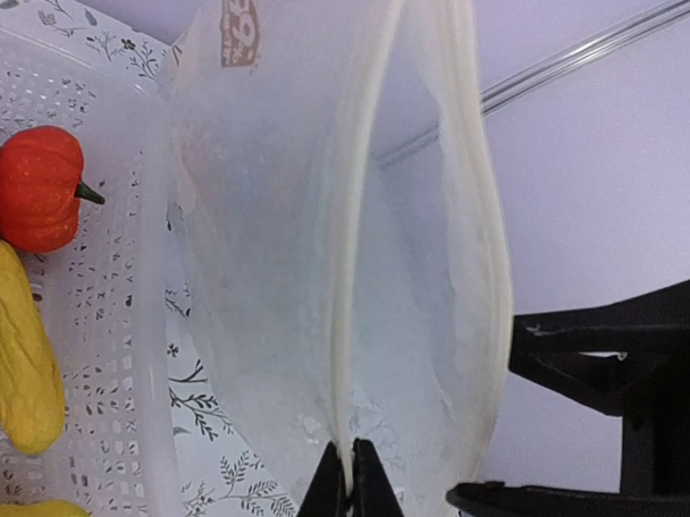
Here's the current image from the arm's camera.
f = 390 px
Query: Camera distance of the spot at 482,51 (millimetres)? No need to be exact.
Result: Roughly 538mm from the viewpoint.
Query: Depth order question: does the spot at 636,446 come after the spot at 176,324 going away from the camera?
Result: nope
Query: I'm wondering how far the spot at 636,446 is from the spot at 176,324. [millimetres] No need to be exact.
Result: About 305mm apart.
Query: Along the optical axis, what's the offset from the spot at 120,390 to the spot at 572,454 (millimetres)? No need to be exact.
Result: Roughly 323mm.
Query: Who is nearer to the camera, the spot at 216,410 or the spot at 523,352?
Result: That's the spot at 523,352.
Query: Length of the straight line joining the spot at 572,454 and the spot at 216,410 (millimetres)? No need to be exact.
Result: Estimated: 536mm.
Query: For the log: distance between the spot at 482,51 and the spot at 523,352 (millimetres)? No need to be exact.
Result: Approximately 591mm.
